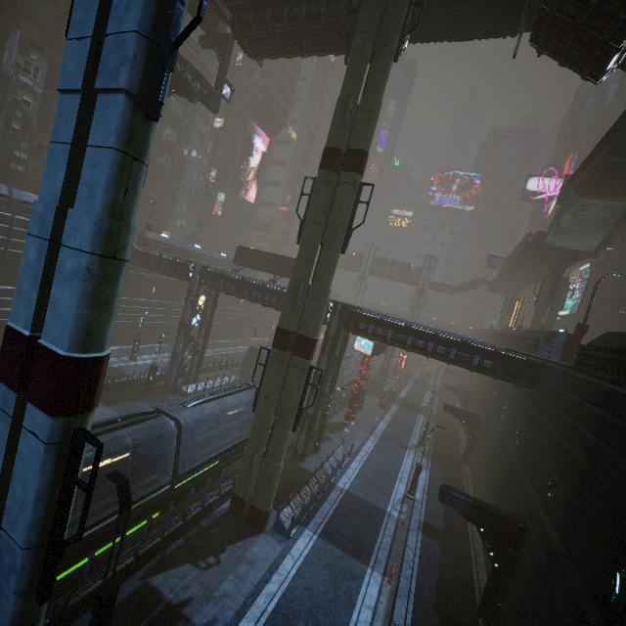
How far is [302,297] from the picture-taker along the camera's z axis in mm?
15609

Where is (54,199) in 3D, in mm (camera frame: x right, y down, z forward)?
(-4727, -2082, 5719)

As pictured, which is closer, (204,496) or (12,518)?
(12,518)

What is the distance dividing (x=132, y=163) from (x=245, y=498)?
52.7ft

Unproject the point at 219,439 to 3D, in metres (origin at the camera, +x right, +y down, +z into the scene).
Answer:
(-6.15, 8.33, 20.59)

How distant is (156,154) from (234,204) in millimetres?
17899

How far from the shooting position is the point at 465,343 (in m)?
19.0

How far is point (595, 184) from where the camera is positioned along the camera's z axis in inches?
964

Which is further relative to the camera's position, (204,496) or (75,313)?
(204,496)

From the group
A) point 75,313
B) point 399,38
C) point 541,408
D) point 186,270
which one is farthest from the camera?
point 186,270

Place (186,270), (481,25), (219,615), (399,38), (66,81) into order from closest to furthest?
(66,81), (219,615), (399,38), (481,25), (186,270)

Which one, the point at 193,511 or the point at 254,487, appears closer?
the point at 193,511

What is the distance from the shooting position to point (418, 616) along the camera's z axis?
13547mm

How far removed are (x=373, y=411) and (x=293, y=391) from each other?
26356 mm

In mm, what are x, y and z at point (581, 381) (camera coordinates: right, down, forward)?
(10964, 2816, 12781)

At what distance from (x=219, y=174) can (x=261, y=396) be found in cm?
5828

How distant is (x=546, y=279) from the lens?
116ft

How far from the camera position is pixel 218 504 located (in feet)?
54.3

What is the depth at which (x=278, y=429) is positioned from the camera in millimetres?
15500

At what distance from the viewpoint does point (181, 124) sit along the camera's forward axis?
160ft

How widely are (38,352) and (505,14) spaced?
25.0 m

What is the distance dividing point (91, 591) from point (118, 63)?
49.6 ft

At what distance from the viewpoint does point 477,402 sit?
36.4m
